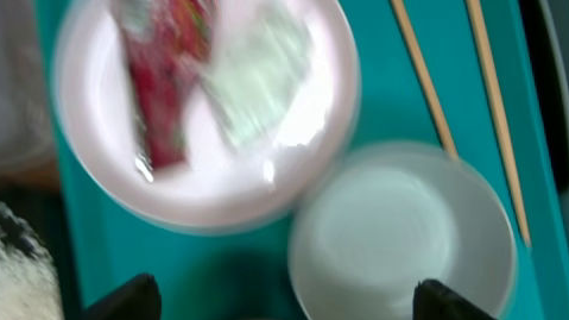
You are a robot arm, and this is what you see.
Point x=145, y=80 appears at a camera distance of 23.1cm.
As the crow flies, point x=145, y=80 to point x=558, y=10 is 24.2cm.
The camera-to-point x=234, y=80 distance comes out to 25.0cm.
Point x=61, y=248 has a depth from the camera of 25.7cm.
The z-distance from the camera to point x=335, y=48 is 23.5cm.
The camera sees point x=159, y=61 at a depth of 23.3cm.
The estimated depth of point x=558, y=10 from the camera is 21.4cm.
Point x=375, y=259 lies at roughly 24.7cm from the camera.
